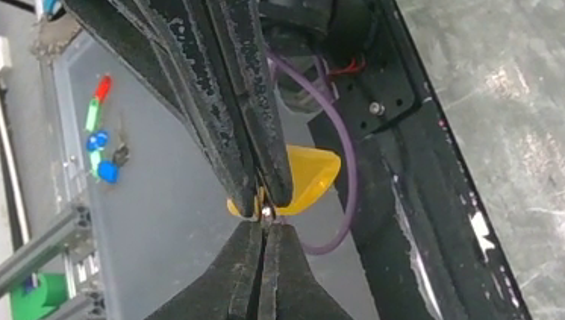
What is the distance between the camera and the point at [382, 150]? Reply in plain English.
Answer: Estimated at 57.2 centimeters.
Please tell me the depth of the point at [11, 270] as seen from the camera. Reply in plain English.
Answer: Roughly 96.0 centimeters.
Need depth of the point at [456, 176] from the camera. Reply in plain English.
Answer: It's about 52.6 centimeters away.
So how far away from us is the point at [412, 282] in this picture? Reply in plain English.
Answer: That's 53.5 centimeters.
